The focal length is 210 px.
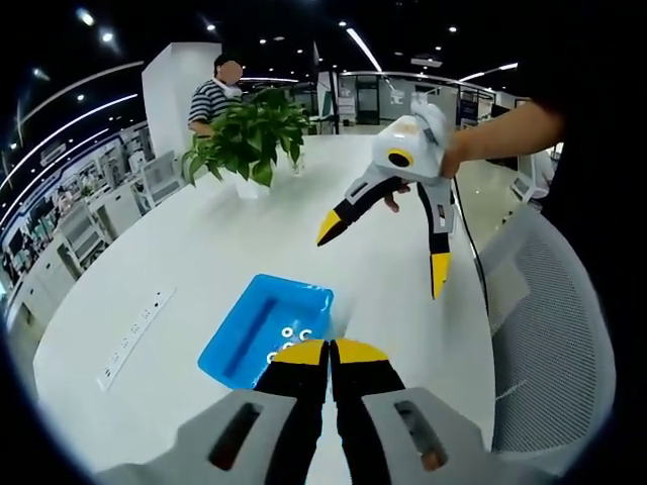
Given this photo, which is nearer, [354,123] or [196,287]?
[196,287]

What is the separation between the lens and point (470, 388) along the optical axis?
18.0cm

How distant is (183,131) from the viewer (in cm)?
212.3

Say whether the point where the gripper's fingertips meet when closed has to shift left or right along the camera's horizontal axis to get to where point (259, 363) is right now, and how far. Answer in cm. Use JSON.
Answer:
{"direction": "left", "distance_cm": 9.5}

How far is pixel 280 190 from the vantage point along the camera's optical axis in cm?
69.0

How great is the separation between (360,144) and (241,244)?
1.035 m

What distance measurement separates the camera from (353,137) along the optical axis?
1.429 m

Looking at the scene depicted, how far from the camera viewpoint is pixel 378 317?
11.58 inches

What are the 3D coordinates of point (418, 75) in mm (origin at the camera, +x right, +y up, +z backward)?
(2503, 4702, -4196)

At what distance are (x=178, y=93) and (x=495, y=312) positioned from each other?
11.527ft

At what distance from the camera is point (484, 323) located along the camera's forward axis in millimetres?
252

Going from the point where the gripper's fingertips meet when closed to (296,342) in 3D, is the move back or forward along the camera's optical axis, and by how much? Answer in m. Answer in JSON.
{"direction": "forward", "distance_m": 0.151}

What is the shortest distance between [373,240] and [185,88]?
329.7cm

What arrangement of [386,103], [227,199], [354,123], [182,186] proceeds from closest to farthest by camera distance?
[227,199]
[182,186]
[386,103]
[354,123]

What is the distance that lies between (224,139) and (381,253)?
490mm

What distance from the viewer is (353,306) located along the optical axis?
12.38 inches

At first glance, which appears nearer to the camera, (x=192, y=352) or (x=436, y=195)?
(x=436, y=195)

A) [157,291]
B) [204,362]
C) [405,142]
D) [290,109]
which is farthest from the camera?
[290,109]

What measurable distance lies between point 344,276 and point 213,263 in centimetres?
27.8

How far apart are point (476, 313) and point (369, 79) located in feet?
21.657

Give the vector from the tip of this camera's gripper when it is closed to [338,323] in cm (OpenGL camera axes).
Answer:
(1.1, -5.7, -17.6)

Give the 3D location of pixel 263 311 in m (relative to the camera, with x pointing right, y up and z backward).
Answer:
(-0.100, -0.105, -0.308)

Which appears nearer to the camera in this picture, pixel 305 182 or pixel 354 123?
pixel 305 182

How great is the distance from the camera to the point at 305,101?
504.5 centimetres

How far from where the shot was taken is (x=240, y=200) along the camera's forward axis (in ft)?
2.157

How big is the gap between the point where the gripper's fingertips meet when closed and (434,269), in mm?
143

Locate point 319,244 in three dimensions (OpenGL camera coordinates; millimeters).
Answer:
(-11, -1, -280)
